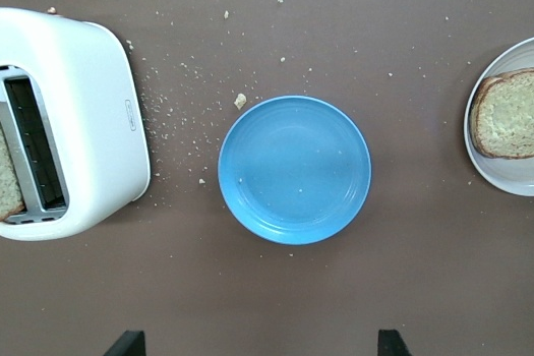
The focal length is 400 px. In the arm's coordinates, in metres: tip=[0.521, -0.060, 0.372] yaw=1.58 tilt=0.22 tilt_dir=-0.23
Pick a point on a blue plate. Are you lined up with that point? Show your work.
Blue plate: at (295, 160)
Going straight down, the gripper lands at: (294, 152)
Gap right in the picture: about 0.001 m
Gap up in the picture: about -0.010 m
Picture right, in the arm's axes = (cos(yaw), sin(yaw)) = (cos(1.58), sin(1.58)) = (-0.009, 1.000)
Picture up, in the arm's axes = (-sin(yaw), cos(yaw)) = (-1.000, -0.009)
Move = gap right * picture right + gap up * picture up = 0.001 * (-0.009, 1.000) + (-0.010) * (-1.000, -0.009) = (0.010, 0.001) m
New position = tip + move = (0.521, -0.060) + (0.010, 0.001) = (0.531, -0.059) m
Distance to move = sqrt(0.010^2 + 0.001^2) = 0.010 m
Lined up (within 0.02 m)? 0.010 < 0.02, so yes
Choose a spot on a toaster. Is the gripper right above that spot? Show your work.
Toaster: at (53, 72)
Going straight down, the gripper lands at: (294, 152)
Gap right in the picture: about -0.212 m
Gap up in the picture: about 0.109 m
Picture right, in the arm's axes = (cos(yaw), sin(yaw)) = (cos(1.58), sin(1.58)) = (-0.009, 1.000)
Picture up, in the arm's axes = (-sin(yaw), cos(yaw)) = (-1.000, -0.009)
Move = gap right * picture right + gap up * picture up = -0.212 * (-0.009, 1.000) + 0.109 * (-1.000, -0.009) = (-0.107, -0.213) m
New position = tip + move = (0.521, -0.060) + (-0.107, -0.213) = (0.414, -0.273) m
Distance to move = sqrt((-0.107)^2 + (-0.213)^2) = 0.238 m
Lined up (within 0.02 m)? 0.238 >= 0.02, so no
